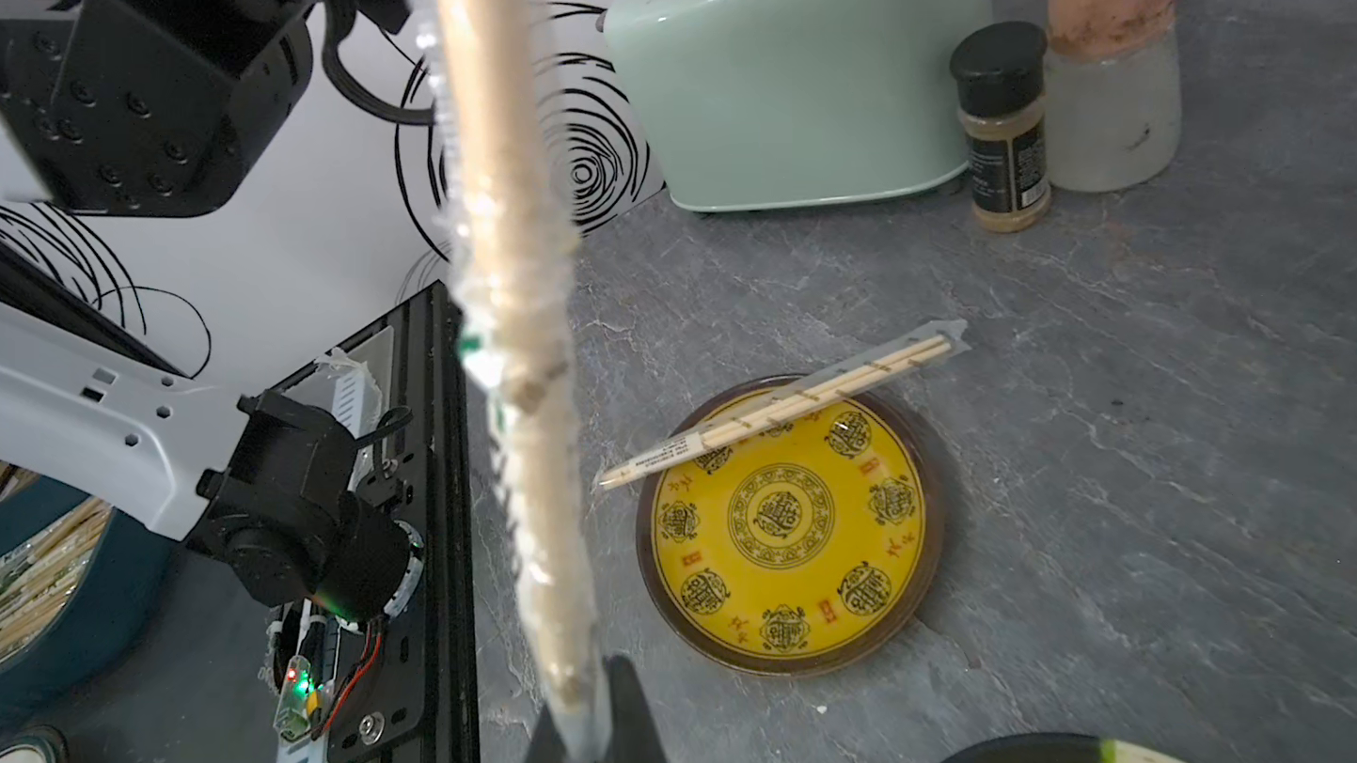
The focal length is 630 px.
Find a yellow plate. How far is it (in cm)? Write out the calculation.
Location: (790, 536)
Endpoints: (656, 604), (936, 497)
Size in pixels = √((936 - 656)² + (604 - 497)²) = 300 px
Actual size ≈ 14.0 cm
Depth = focal length × actual size / size in pixels = 630 × 14.0 / 300 = 29.4 cm
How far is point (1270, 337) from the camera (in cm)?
27.2
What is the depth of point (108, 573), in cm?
51.0
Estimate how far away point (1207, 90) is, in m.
0.36
